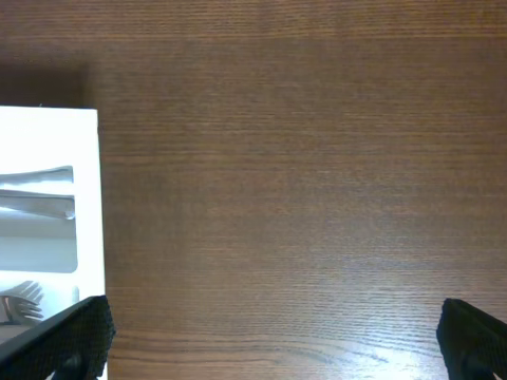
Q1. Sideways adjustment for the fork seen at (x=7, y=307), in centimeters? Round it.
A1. 23 centimeters to the left

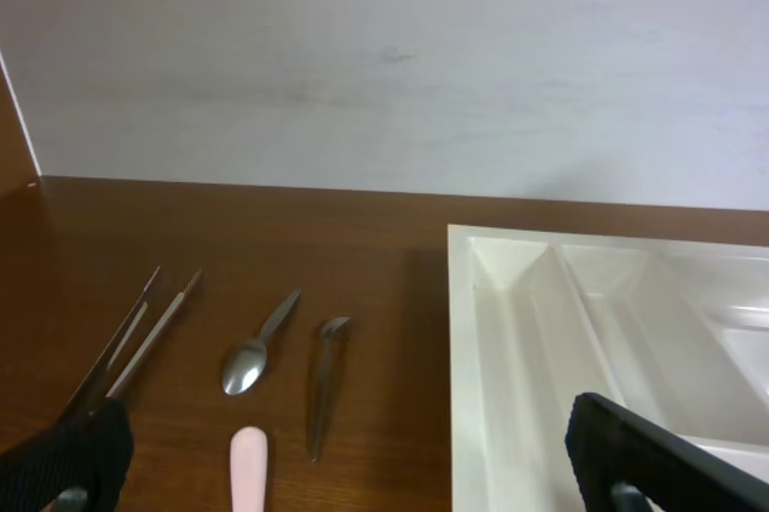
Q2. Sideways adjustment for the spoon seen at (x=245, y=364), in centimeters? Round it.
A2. 8 centimeters to the left

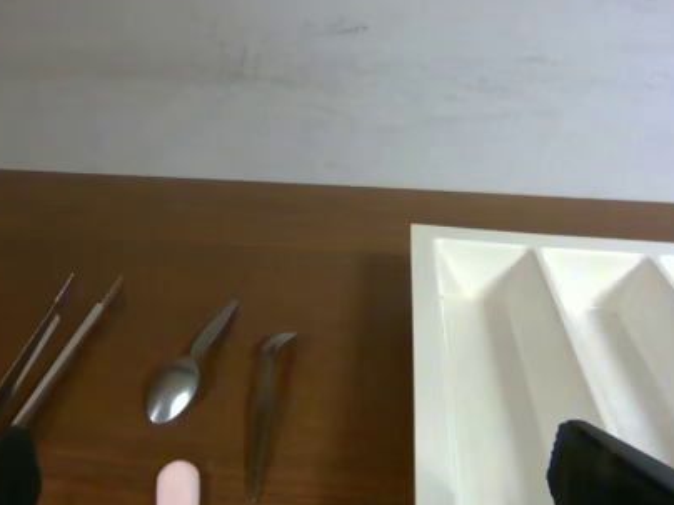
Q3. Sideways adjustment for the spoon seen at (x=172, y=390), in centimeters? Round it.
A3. 8 centimeters to the left

